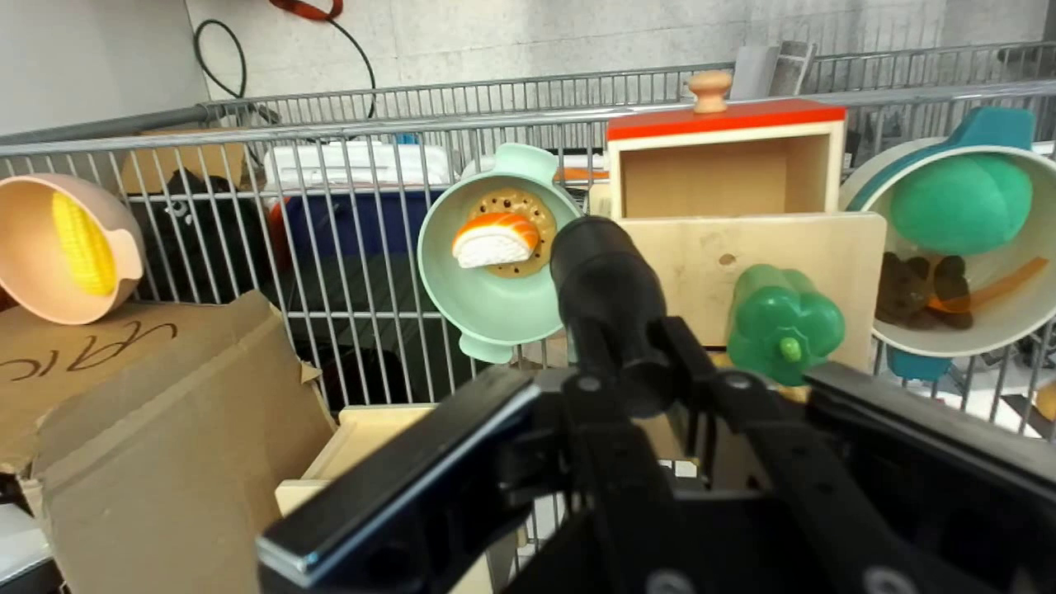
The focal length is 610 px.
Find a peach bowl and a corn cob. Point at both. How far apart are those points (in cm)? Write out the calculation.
Peach bowl: at (28, 247), depth ~ 48.3 cm
Corn cob: at (84, 242), depth ~ 47.1 cm
Difference in the image plane ~ 5.4 cm
Depth difference = 48.3 - 47.1 = 1.2 cm
Straight-line distance = sqrt(difference in the image plane**2 + depth difference**2) = sqrt(5.4**2 + 1.2**2) = 5.5 cm
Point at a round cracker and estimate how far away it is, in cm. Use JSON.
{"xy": [529, 204], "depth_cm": 41.7}
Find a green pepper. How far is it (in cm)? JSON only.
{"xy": [788, 322], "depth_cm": 26.1}
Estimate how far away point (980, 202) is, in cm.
32.5
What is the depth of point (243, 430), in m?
0.45
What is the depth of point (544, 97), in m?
1.00
